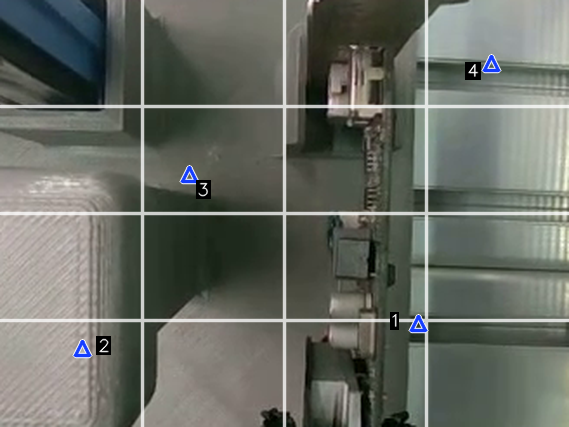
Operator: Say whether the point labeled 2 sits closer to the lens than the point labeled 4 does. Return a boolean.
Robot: true
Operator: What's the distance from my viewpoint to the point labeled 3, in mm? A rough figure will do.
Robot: 208 millimeters
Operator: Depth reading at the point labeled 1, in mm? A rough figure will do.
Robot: 215 millimeters
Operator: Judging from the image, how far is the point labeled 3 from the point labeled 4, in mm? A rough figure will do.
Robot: 100 millimeters
